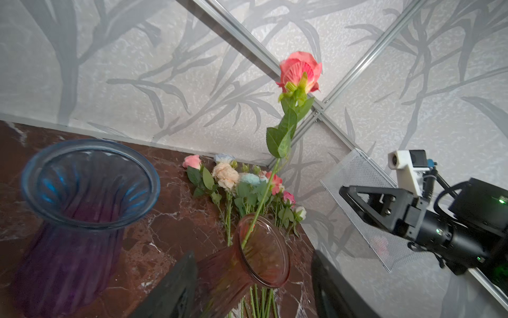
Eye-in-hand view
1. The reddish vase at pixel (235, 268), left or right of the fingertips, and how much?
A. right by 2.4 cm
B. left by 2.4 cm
B
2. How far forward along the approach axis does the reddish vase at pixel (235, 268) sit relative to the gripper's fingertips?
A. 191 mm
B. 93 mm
B
